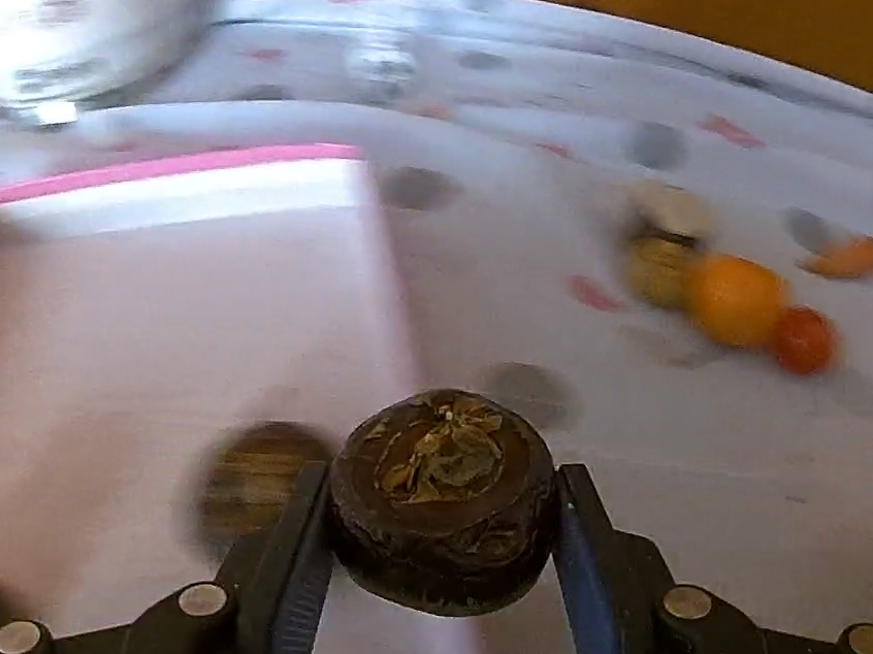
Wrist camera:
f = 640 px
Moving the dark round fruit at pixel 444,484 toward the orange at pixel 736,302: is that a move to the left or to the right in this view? right
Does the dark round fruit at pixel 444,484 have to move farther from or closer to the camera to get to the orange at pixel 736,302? farther
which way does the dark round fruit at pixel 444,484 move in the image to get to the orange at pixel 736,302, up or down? up
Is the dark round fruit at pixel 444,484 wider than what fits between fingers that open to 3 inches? no
